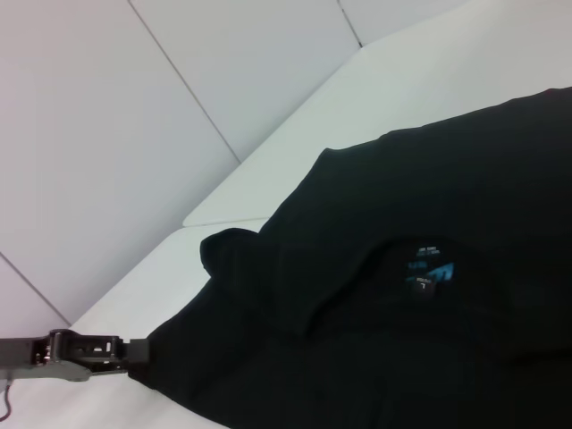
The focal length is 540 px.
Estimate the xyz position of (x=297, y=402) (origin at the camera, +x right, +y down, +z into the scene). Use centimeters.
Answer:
(0.4, 12.7, 37.0)

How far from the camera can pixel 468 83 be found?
0.676 m

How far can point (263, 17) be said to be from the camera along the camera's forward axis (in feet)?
3.397

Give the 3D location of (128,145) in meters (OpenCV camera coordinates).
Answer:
(-0.264, -0.114, 0.882)

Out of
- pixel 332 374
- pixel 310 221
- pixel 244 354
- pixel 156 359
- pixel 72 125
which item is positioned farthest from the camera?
pixel 72 125

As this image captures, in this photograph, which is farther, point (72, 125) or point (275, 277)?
point (72, 125)

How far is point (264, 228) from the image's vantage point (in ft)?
2.134

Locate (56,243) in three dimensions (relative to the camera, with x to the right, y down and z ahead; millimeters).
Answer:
(-352, 42, 820)

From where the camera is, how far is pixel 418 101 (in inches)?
28.49

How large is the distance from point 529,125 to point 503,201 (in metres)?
0.116

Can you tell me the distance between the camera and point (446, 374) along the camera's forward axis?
1.037ft

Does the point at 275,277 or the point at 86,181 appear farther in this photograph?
the point at 86,181

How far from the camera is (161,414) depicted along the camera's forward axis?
45.4cm

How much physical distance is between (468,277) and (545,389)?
112 millimetres

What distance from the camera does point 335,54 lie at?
1145mm

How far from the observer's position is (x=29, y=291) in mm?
800

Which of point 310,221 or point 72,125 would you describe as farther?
point 72,125

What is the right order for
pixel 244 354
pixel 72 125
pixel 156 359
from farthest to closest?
pixel 72 125, pixel 156 359, pixel 244 354

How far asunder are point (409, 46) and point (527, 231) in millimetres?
684

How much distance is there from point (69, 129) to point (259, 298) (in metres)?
0.486

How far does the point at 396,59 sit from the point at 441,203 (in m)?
0.552

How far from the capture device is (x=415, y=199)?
510 mm

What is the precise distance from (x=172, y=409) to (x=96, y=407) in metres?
0.126
